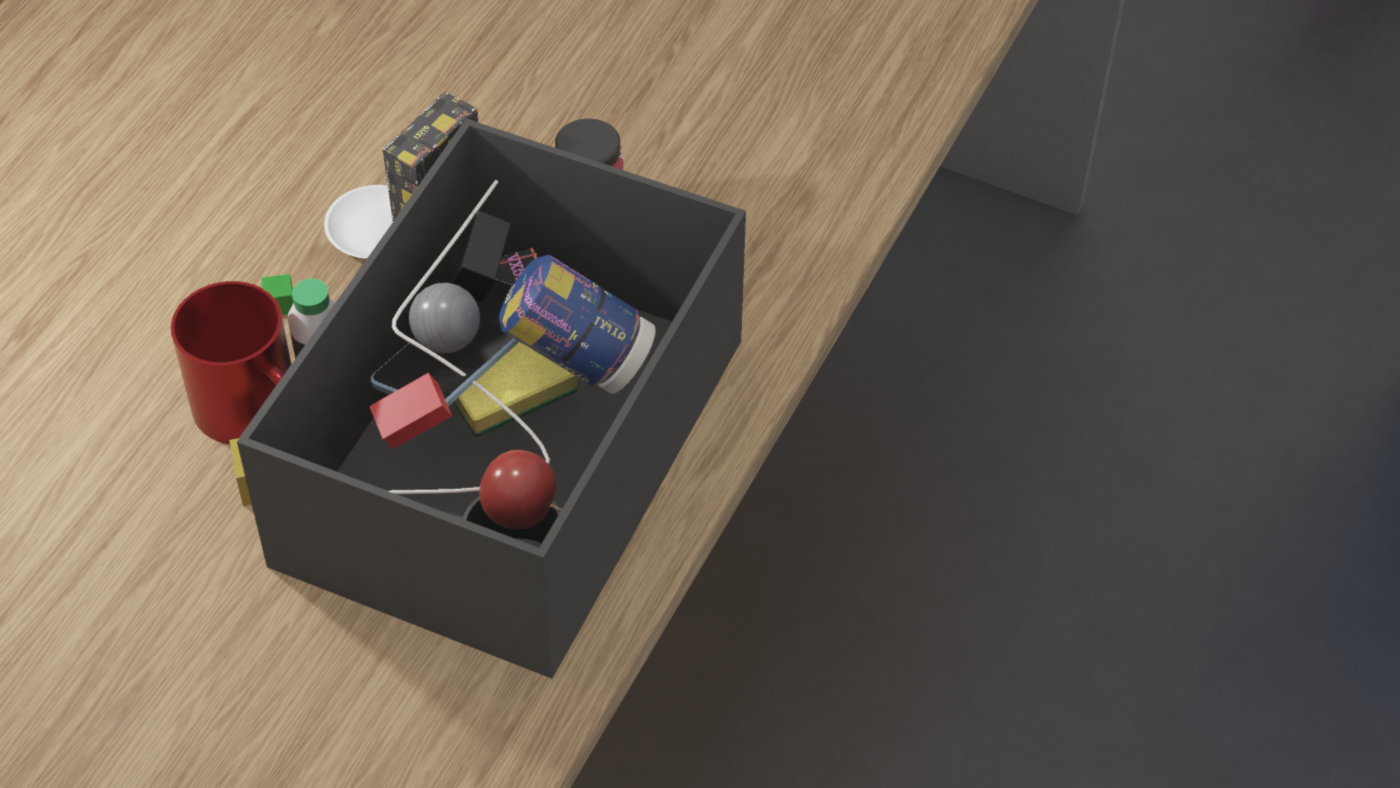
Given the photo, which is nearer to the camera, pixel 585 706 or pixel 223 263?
pixel 585 706

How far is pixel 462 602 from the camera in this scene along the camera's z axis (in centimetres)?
182.7

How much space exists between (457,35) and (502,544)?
748 mm

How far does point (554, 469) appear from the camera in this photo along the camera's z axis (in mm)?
1982

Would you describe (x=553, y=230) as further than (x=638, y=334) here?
Yes

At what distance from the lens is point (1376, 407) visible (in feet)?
9.491

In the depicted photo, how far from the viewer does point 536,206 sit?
204.4 centimetres

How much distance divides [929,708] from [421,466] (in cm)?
85.6

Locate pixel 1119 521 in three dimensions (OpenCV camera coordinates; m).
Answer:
(0.497, 0.151, 2.782)

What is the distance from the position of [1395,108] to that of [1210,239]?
377mm

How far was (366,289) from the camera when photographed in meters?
1.909

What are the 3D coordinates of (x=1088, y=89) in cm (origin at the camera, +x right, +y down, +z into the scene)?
(48.3, -37.9, 291.9)

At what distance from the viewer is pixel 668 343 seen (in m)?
1.853

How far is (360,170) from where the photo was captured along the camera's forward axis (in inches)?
86.60

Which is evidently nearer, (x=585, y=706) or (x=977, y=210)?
(x=585, y=706)

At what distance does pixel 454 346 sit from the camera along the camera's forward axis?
6.223ft

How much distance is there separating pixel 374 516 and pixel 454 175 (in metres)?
0.358
